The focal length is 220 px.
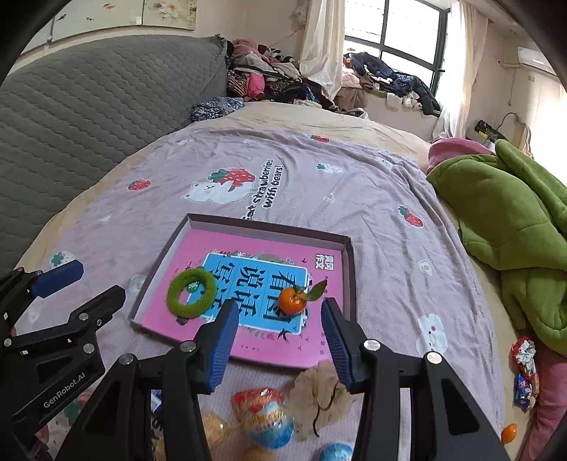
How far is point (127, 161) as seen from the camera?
23.18 inches

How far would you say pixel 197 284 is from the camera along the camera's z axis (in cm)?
31.4

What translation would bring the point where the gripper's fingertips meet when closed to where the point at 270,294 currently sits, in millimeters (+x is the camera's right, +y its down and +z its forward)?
(-18, 31, 182)

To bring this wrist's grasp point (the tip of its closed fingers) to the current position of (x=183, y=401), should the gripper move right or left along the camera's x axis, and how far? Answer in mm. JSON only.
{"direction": "left", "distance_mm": 31}

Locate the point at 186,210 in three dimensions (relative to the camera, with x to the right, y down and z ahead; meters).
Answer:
(-0.198, -0.078, 0.421)

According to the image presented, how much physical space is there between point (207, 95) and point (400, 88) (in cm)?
216.9

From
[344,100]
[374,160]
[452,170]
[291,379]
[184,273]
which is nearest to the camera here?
[291,379]

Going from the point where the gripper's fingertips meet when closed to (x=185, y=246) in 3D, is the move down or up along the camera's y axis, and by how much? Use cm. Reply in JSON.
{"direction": "up", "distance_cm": 3.9}

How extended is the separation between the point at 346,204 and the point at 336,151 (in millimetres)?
300

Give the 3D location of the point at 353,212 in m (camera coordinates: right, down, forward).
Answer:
(0.156, -0.078, 0.450)

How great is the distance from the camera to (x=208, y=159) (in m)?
0.569

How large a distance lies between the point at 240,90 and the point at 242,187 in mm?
1317

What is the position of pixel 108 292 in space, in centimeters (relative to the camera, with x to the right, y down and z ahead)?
(-12.3, 3.1, 11.6)

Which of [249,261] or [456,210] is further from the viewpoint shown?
[456,210]

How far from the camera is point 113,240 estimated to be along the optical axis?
348mm

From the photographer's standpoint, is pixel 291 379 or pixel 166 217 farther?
pixel 166 217

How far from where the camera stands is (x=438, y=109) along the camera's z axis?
5.824ft

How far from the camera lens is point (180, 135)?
723 millimetres

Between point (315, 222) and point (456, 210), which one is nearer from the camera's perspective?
point (315, 222)

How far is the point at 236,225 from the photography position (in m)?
0.383

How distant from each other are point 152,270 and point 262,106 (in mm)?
1317

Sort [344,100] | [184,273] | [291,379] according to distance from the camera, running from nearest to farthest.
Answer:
1. [291,379]
2. [184,273]
3. [344,100]

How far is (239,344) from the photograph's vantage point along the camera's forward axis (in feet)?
0.842

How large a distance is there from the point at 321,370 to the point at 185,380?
0.161 meters

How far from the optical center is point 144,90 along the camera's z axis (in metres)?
0.622

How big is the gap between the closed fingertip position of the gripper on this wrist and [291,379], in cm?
15.9

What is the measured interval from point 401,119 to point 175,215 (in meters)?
2.724
